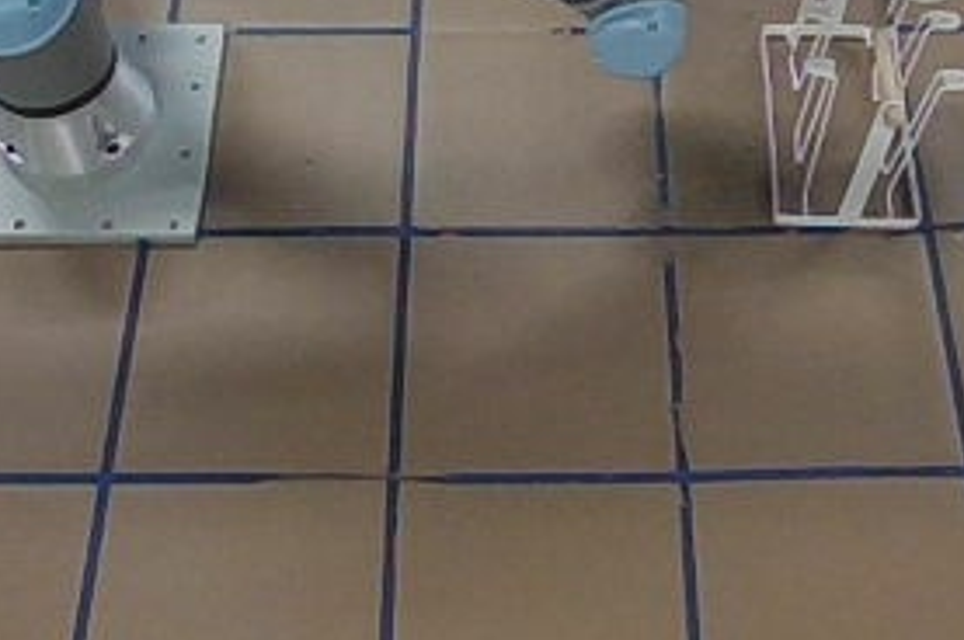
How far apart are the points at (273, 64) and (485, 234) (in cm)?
29.3
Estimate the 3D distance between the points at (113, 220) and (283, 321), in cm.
19.2
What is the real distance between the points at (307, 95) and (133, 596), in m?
0.508
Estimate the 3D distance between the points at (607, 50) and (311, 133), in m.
0.363
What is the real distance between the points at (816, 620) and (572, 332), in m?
0.316
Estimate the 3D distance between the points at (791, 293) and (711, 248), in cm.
8.3
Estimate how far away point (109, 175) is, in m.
1.192
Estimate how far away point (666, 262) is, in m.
1.160
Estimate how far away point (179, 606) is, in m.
1.011
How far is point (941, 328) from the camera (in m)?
1.127
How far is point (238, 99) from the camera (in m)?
1.261
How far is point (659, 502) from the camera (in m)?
1.049
